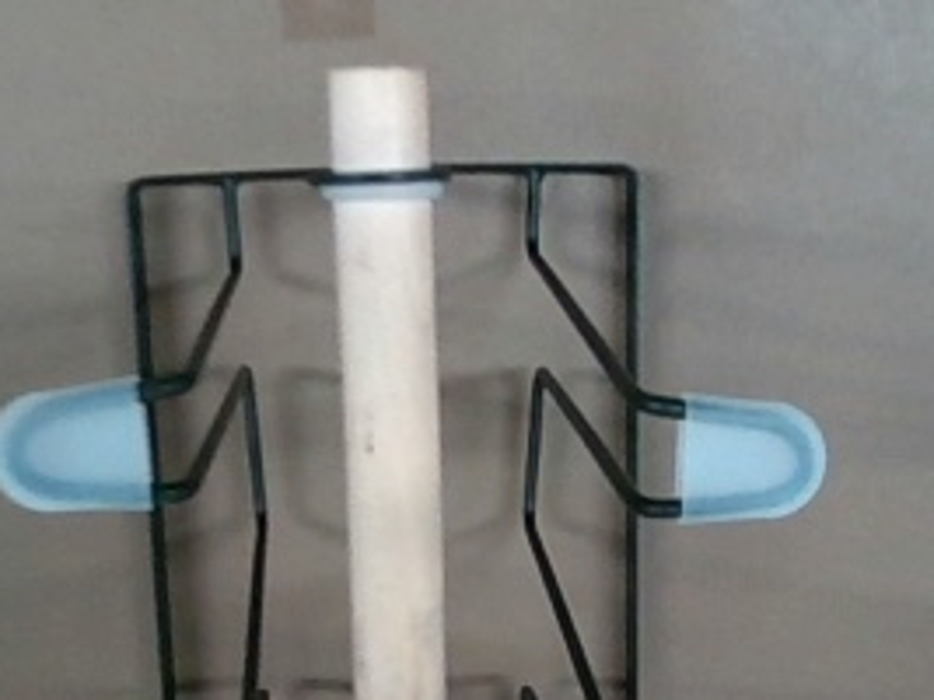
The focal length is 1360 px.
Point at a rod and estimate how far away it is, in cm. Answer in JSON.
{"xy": [379, 106], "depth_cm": 17.9}
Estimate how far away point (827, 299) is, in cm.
36.2
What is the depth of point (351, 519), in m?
0.195
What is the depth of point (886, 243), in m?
0.360
